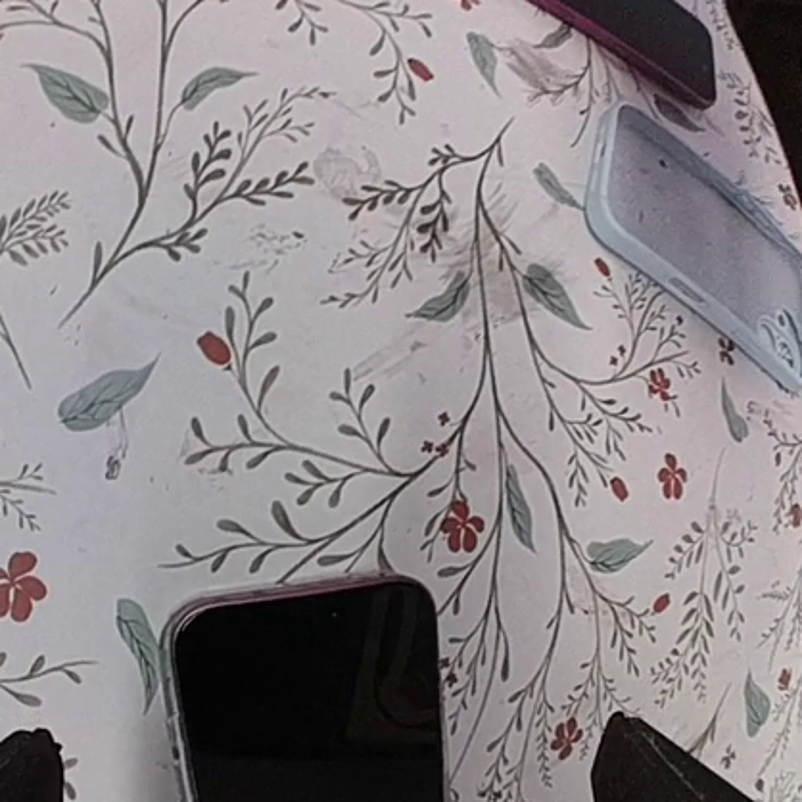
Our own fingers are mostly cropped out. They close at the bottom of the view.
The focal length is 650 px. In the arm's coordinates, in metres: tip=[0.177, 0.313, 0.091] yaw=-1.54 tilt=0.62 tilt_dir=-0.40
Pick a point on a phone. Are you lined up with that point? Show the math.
Phone: pixel (304, 705)
Spot straight below the gripper: (249, 677)
Gap right in the picture ~ 0.015 m
Gap up in the picture ~ -0.008 m
Picture right, in the arm's axes = (cos(yaw), sin(yaw)) = (cos(-1.54), sin(-1.54)) = (0.031, -1.000)
Picture up, in the arm's axes = (-sin(yaw), cos(yaw)) = (1.000, 0.031)
Move = gap right * picture right + gap up * picture up = 0.015 * (0.031, -1.000) + (-0.008) * (1.000, 0.031) = (-0.008, -0.015) m
Goal = tip + move = (0.177, 0.313) + (-0.008, -0.015) = (0.169, 0.298) m
Distance to move = sqrt((-0.008)**2 + (-0.015)**2) = 0.017 m
Lined up (within 0.02 m)? 0.017 < 0.02, so yes
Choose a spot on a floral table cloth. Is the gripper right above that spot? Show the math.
Floral table cloth: pixel (252, 302)
Spot straight below the gripper: (249, 677)
Gap right in the picture ~ 0.006 m
Gap up in the picture ~ 0.102 m
Picture right, in the arm's axes = (cos(yaw), sin(yaw)) = (cos(-1.54), sin(-1.54)) = (0.031, -1.000)
Picture up, in the arm's axes = (-sin(yaw), cos(yaw)) = (1.000, 0.031)
Move = gap right * picture right + gap up * picture up = 0.006 * (0.031, -1.000) + 0.102 * (1.000, 0.031) = (0.102, -0.003) m
Goal = tip + move = (0.177, 0.313) + (0.102, -0.003) = (0.279, 0.310) m
Distance to move = sqrt(0.102**2 + (-0.003)**2) = 0.102 m
Lined up (within 0.02 m)? 0.102 >= 0.02, so no
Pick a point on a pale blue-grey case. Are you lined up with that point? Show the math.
Pale blue-grey case: pixel (666, 212)
Spot straight below the gripper: (249, 677)
Gap right in the picture ~ 0.177 m
Gap up in the picture ~ 0.159 m
Picture right, in the arm's axes = (cos(yaw), sin(yaw)) = (cos(-1.54), sin(-1.54)) = (0.031, -1.000)
Picture up, in the arm's axes = (-sin(yaw), cos(yaw)) = (1.000, 0.031)
Move = gap right * picture right + gap up * picture up = 0.177 * (0.031, -1.000) + 0.159 * (1.000, 0.031) = (0.164, -0.172) m
Goal = tip + move = (0.177, 0.313) + (0.164, -0.172) = (0.341, 0.141) m
Distance to move = sqrt(0.164**2 + (-0.172)**2) = 0.238 m
Lined up (within 0.02 m)? 0.238 >= 0.02, so no
